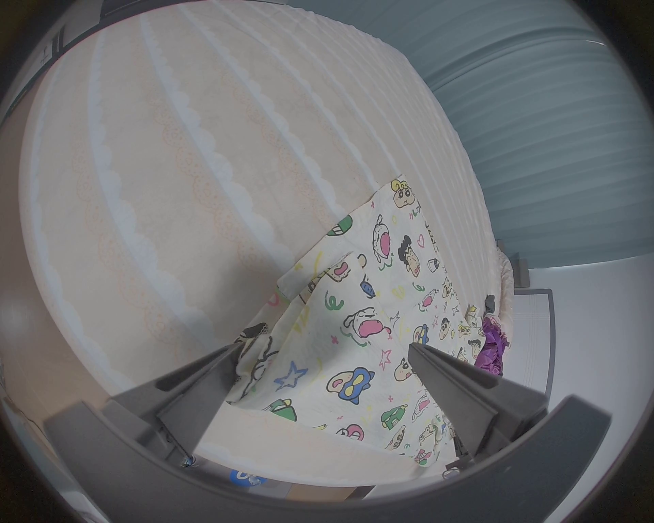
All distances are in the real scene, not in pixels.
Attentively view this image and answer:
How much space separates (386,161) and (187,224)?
257 mm

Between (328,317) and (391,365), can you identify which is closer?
(328,317)

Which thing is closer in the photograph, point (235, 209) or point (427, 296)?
point (235, 209)

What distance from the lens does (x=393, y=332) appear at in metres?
0.19

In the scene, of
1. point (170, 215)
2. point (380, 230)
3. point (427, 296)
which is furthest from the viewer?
point (427, 296)

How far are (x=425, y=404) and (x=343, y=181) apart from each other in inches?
14.90

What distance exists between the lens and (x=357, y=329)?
0.15 m

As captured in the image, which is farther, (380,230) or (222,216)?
(380,230)

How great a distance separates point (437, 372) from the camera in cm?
6.0

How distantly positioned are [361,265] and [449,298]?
261mm

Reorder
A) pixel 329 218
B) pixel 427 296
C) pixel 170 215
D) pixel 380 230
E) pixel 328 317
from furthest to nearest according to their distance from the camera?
pixel 427 296
pixel 380 230
pixel 329 218
pixel 328 317
pixel 170 215

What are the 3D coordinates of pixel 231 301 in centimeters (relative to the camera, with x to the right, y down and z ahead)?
(-6.5, 2.7, 11.1)

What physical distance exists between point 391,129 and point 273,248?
308mm

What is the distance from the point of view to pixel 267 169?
0.441ft

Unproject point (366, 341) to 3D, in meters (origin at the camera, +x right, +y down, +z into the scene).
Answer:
(0.039, 0.078, 0.160)

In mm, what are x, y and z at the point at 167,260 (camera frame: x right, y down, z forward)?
(-102, 0, 90)

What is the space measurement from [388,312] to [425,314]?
10.4 centimetres

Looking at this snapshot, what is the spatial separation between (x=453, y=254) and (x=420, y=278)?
186 mm

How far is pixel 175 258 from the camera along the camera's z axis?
0.304ft

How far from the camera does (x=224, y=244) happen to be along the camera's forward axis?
11.2 centimetres

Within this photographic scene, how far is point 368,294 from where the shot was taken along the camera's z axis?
17.0 centimetres

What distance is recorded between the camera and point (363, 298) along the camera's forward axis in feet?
0.54

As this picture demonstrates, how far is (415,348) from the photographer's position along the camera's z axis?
0.08m
